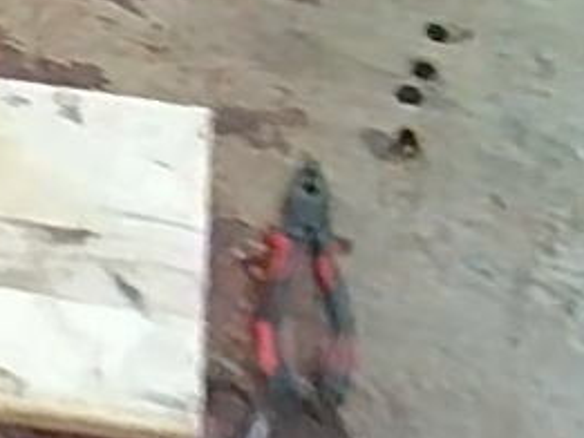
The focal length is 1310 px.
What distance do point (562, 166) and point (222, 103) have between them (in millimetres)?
226

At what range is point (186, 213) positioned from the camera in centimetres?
79.6

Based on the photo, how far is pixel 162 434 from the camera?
2.309 ft

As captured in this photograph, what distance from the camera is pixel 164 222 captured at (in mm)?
788

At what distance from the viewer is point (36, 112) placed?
2.758 ft

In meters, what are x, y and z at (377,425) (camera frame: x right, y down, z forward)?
(0.046, 0.112, 0.728)

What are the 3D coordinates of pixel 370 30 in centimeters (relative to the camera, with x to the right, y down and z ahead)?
(5.6, -13.5, 93.5)

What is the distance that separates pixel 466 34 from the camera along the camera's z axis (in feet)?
3.08

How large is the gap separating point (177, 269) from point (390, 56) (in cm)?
24.6

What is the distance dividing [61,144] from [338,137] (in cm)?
18.3

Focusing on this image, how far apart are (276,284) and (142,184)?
0.11 meters

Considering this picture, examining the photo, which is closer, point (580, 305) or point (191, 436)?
point (191, 436)

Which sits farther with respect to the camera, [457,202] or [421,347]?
[457,202]

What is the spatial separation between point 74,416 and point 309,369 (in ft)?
0.43

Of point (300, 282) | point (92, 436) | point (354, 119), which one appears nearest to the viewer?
point (92, 436)

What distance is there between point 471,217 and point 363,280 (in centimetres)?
9.1

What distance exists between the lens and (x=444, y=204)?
2.759ft

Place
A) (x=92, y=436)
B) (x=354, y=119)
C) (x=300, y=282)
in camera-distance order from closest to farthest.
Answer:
(x=92, y=436), (x=300, y=282), (x=354, y=119)

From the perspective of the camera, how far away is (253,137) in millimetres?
861

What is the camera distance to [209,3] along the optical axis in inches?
37.22

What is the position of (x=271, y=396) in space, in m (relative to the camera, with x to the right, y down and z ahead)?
(-0.011, 0.097, 0.724)

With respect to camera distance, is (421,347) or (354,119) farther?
(354,119)

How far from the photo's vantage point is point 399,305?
0.78m
